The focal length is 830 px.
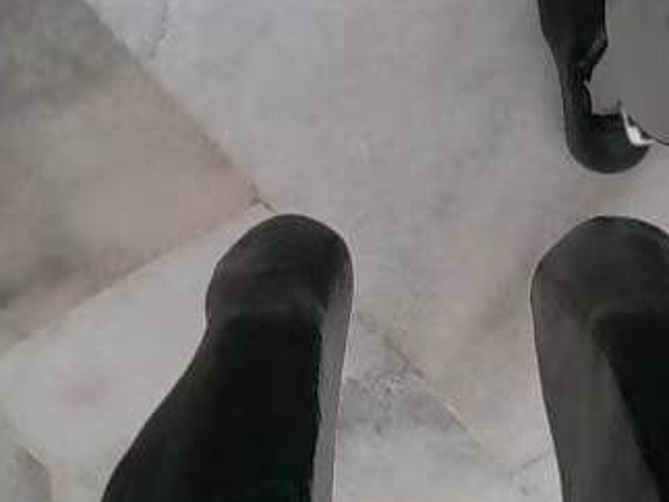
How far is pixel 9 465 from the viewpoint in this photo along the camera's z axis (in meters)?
0.686

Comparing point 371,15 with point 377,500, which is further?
point 377,500

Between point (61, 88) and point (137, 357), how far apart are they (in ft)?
0.678

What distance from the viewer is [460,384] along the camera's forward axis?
61.7 centimetres

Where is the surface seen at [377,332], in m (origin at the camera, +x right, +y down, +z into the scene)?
(0.033, 0.061, 0.615)

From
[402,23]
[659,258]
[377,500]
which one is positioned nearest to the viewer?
[659,258]

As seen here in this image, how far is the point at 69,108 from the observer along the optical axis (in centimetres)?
59.3

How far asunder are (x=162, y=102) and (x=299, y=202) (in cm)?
11.8

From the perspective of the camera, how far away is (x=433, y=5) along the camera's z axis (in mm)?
547

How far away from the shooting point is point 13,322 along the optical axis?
2.122ft

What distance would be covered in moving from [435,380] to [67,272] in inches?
11.30

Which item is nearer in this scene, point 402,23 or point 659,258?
point 659,258

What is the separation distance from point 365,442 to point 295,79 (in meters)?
0.280

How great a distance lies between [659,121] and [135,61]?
0.385 metres

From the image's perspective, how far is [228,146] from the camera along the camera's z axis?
23.19 inches

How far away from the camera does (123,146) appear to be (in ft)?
1.955

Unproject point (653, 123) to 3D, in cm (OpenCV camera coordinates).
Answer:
(12.3, -4.9, 31.2)

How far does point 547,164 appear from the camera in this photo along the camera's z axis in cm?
56.8

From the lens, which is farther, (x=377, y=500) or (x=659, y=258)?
(x=377, y=500)

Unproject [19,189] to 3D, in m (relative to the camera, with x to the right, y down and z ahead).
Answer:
(-0.230, -0.045, 0.615)

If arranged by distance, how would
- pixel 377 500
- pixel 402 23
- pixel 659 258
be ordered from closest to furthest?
pixel 659 258
pixel 402 23
pixel 377 500

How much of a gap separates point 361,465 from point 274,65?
1.020 ft

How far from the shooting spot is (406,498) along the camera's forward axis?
650 millimetres
